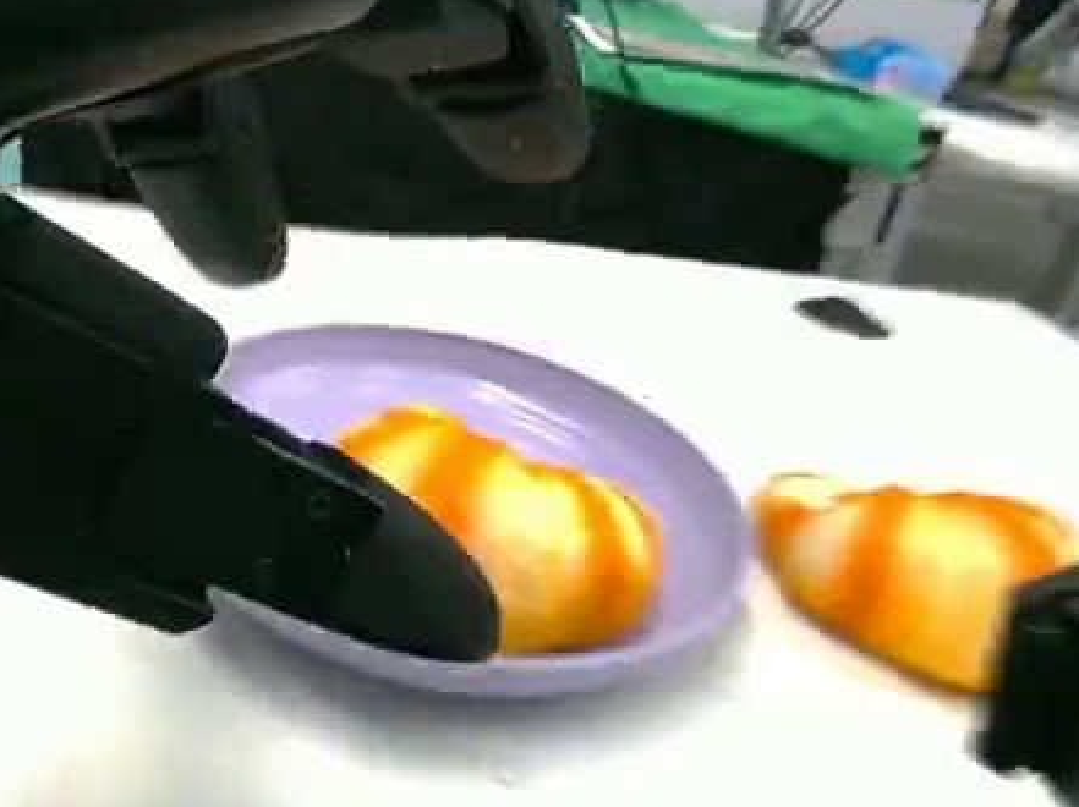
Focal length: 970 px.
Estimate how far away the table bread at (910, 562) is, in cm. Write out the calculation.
Real span ≈ 5.6 cm
Opposite edges: (894, 668), (922, 490)
Span in the image = √((922 - 894)² + (668 - 490)²) = 180 px
Distance = focal length × real span / span in the image = 970 × 5.6 / 180 = 30.2 cm
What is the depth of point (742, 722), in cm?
26.2
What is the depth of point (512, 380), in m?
0.40
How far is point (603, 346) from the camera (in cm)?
49.8
